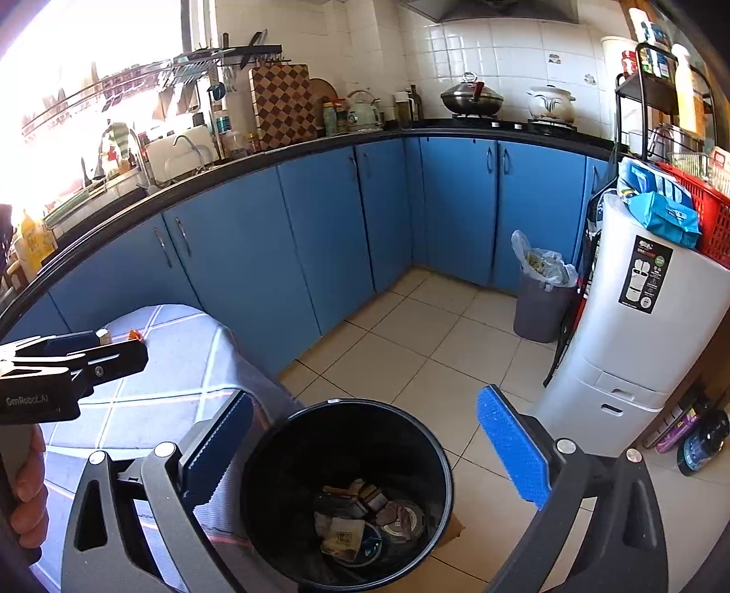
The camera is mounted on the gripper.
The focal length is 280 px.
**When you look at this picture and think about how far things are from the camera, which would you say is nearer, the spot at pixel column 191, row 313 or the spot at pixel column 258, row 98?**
the spot at pixel column 191, row 313

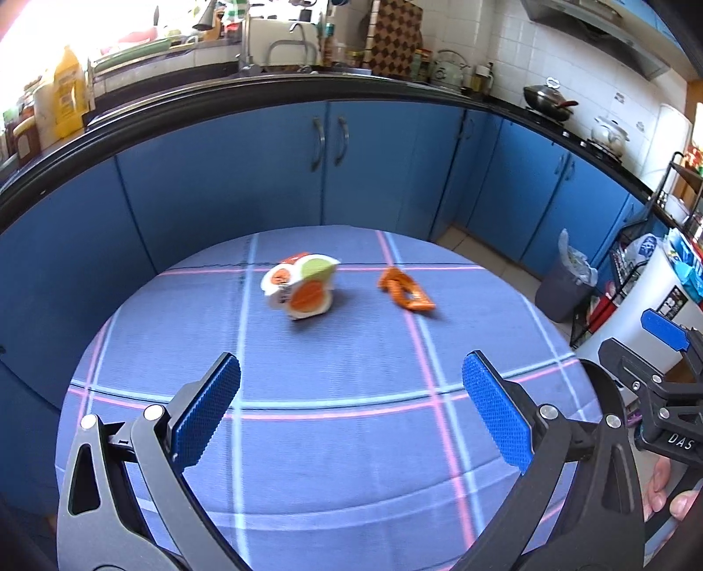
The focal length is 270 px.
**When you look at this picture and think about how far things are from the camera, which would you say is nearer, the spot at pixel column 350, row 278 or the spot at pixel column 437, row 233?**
the spot at pixel column 350, row 278

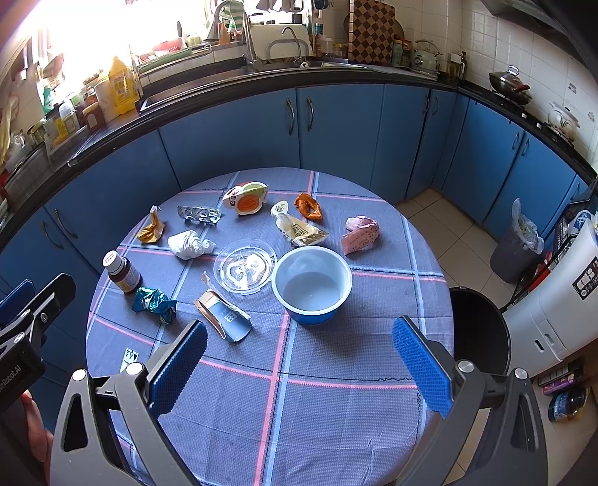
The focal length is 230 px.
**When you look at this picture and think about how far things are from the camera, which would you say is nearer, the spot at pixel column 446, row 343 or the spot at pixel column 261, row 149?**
the spot at pixel column 446, row 343

